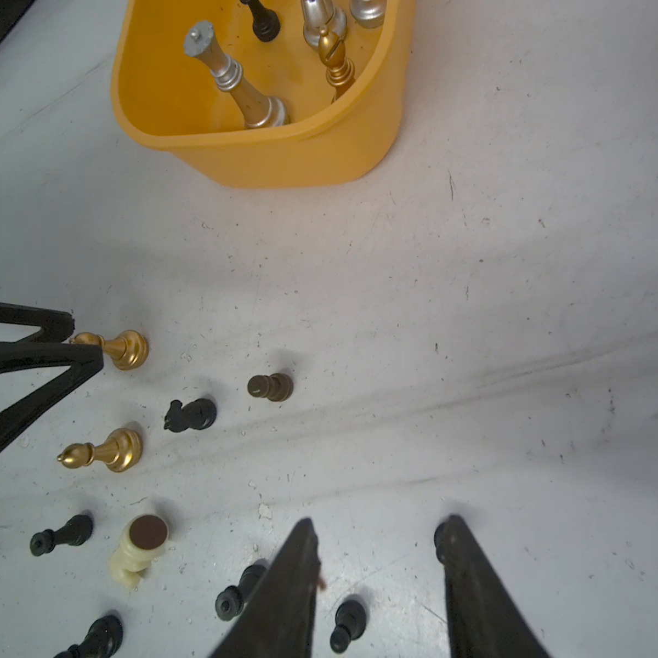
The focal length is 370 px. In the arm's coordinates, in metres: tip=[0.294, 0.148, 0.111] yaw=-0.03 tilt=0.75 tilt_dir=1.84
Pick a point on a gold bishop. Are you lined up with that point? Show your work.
Gold bishop: at (105, 453)
Spot straight below the gripper: (429, 485)
Offset right in the picture ~ -0.191 m
Offset up in the picture ~ 0.010 m
Picture right, in the arm's axes = (cos(yaw), sin(yaw)) = (cos(-0.03), sin(-0.03)) = (1.000, -0.030)
Picture up, in the arm's axes = (-sin(yaw), cos(yaw)) = (0.030, 1.000)
Move = offset right * picture right + offset up * picture up = -0.191 * (1.000, -0.030) + 0.010 * (0.030, 1.000) = (-0.191, 0.016) m
Target = tip + move = (0.294, 0.148) + (-0.191, 0.016) = (0.103, 0.164) m
Length of the move = sqrt((-0.191)**2 + 0.016**2) = 0.192 m
Lined up (within 0.02 m)? 0.192 >= 0.02, so no
